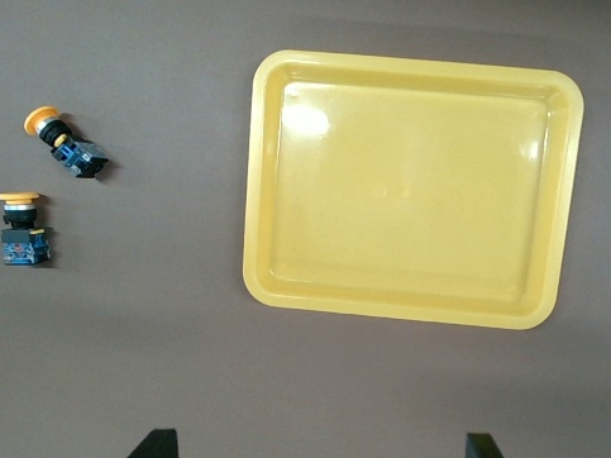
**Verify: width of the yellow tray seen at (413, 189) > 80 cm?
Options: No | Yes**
No

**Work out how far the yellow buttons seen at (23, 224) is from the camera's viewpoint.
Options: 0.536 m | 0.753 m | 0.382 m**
0.536 m

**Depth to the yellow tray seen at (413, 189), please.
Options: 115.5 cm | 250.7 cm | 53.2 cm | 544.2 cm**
53.2 cm

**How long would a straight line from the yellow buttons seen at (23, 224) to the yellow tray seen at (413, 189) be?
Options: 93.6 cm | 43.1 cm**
43.1 cm

